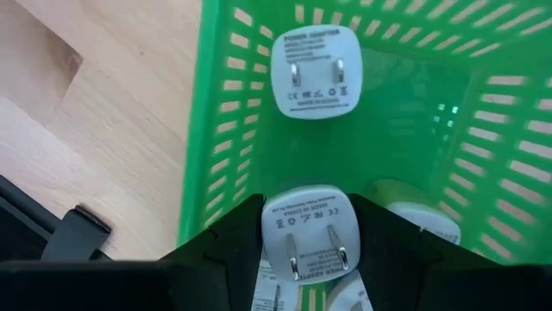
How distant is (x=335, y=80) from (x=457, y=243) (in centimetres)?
7.6

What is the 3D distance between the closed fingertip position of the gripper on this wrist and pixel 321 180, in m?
0.032

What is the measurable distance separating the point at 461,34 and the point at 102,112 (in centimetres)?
16.4

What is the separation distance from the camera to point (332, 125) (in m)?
0.130

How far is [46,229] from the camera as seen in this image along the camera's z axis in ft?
0.550

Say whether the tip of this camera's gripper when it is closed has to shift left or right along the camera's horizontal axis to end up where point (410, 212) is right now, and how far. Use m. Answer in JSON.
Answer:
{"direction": "right", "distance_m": 0.039}

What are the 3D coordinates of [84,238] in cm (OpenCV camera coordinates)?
(-11.2, 4.8, 16.0)

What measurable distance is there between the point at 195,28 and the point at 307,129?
0.069m

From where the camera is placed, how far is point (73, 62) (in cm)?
13.8

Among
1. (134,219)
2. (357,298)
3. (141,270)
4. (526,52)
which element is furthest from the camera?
(134,219)

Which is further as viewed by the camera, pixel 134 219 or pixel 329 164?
pixel 134 219

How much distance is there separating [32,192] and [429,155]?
219 mm

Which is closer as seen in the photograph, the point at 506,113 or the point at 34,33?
the point at 506,113

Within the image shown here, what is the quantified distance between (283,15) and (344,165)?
7.1cm

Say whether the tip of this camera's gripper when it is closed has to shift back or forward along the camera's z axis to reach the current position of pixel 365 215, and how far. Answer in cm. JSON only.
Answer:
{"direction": "back", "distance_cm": 2.2}

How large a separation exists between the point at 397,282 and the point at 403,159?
74mm

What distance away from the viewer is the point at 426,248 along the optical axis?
2.52 inches

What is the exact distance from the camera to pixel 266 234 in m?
0.084

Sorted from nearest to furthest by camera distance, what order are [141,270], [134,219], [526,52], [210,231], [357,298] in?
[141,270] < [210,231] < [526,52] < [357,298] < [134,219]

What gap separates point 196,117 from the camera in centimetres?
8.0

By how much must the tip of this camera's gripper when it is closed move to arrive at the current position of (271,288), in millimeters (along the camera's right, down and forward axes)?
(-13, 36, 6)

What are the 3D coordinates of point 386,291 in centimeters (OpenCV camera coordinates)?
(2.9, 3.6, 7.4)

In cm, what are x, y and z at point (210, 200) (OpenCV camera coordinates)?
(-2.4, 1.6, 10.1)

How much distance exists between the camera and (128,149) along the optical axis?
14.8 centimetres

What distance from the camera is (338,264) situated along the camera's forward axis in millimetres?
86

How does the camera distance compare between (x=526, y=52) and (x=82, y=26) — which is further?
(x=82, y=26)

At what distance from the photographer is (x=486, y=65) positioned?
0.111m
